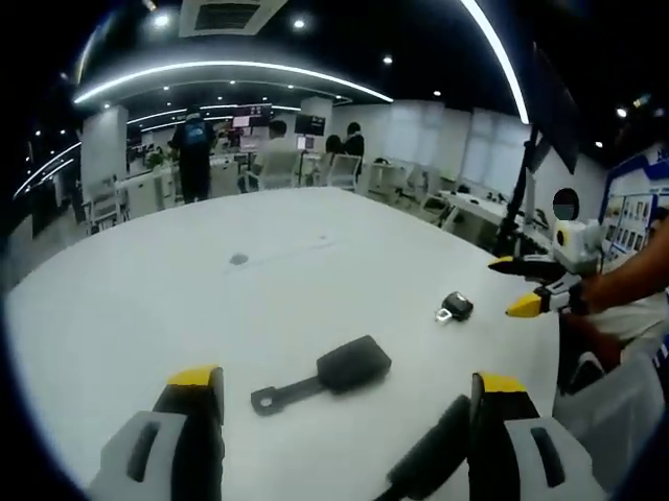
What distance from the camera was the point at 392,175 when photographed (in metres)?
4.245

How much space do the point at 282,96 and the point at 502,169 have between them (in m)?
5.904

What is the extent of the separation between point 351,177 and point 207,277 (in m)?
3.390

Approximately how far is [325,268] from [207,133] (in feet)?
8.068

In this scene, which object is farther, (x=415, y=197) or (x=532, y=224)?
(x=415, y=197)

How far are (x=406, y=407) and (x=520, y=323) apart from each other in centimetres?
33.6

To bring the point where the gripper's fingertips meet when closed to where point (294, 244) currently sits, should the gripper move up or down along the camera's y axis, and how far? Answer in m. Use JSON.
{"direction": "up", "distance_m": 0.109}

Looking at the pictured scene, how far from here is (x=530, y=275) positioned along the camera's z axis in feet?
0.842

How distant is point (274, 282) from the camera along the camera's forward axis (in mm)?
363

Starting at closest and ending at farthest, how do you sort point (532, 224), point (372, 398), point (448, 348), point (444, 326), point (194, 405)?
point (194, 405) → point (372, 398) → point (448, 348) → point (444, 326) → point (532, 224)

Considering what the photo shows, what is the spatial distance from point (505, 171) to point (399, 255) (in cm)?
481.2

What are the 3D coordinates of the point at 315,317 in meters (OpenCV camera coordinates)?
(-0.042, 0.072, 0.306)

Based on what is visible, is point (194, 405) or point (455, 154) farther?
point (455, 154)

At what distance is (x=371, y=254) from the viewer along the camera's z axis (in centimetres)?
50.9

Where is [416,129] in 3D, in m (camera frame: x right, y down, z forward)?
(1.803, -3.467, 4.611)

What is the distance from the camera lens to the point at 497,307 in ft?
1.271

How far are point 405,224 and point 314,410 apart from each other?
69.5cm

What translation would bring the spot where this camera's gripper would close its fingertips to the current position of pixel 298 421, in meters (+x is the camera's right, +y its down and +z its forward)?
(-0.049, 0.091, 0.059)

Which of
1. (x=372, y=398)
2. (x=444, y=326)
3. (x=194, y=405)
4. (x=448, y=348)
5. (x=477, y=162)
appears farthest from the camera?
(x=477, y=162)

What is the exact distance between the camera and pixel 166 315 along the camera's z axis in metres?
0.243

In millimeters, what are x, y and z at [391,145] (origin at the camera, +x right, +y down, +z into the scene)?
(1227, -3220, 5149)

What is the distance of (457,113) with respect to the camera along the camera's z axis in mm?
3793

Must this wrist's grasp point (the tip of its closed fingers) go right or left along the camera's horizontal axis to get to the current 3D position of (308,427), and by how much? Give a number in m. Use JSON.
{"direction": "left", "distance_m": 0.038}

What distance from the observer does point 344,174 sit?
3266 millimetres

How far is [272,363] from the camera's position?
0.228 metres

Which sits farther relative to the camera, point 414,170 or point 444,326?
point 414,170

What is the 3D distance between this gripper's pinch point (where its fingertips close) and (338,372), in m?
0.110
